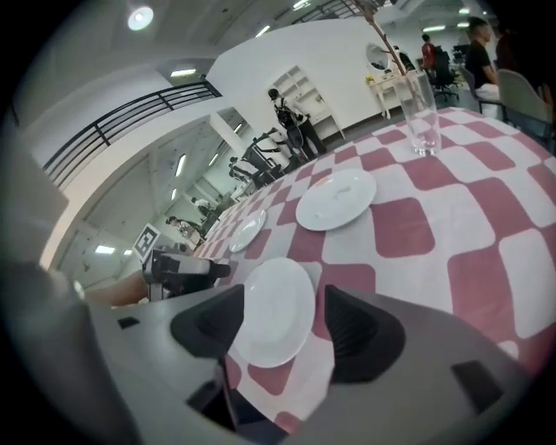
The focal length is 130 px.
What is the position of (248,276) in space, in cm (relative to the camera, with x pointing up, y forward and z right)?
(-10.1, 22.7, -6.5)

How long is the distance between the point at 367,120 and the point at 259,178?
9.269 feet

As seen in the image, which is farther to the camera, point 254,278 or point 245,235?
point 245,235

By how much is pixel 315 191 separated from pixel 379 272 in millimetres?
203

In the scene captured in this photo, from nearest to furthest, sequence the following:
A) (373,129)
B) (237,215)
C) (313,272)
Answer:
1. (313,272)
2. (237,215)
3. (373,129)

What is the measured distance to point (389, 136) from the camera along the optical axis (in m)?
0.238

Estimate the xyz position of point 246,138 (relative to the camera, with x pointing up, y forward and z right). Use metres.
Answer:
(3.772, 5.204, -1.682)

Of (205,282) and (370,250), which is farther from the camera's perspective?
(205,282)

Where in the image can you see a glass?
(421, 114)

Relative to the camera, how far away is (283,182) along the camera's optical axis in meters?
0.481

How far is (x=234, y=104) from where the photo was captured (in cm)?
273.5

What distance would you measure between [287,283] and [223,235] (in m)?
0.450

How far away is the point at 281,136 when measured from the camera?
2.894m

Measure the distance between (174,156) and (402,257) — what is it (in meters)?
4.692

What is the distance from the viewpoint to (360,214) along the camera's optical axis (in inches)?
6.77

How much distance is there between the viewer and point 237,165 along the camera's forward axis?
7.207ft

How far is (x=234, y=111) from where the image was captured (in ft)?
10.993

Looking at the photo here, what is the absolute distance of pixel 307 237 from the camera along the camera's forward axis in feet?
0.705
